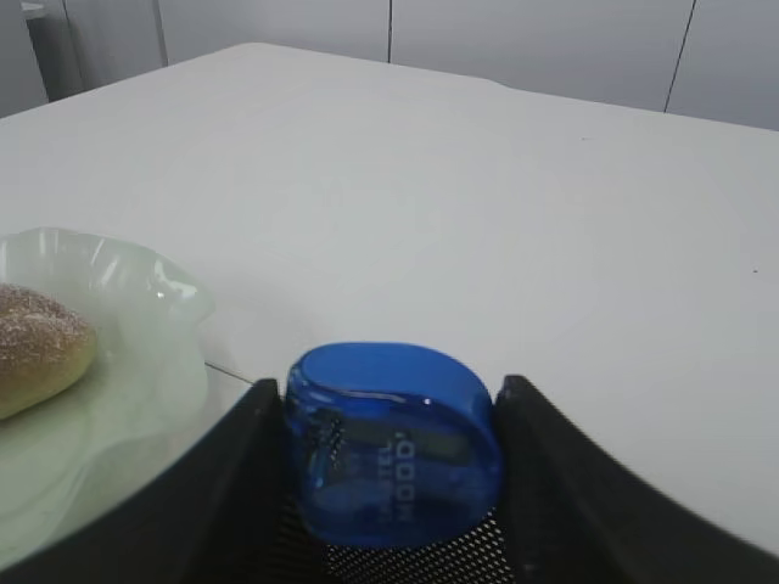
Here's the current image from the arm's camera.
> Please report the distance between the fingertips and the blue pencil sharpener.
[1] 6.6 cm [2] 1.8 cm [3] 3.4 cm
[2] 1.8 cm
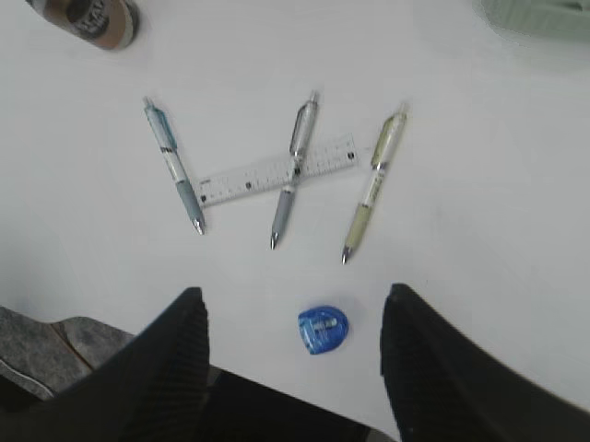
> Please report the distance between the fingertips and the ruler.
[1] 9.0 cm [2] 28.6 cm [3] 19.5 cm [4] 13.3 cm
[2] 28.6 cm
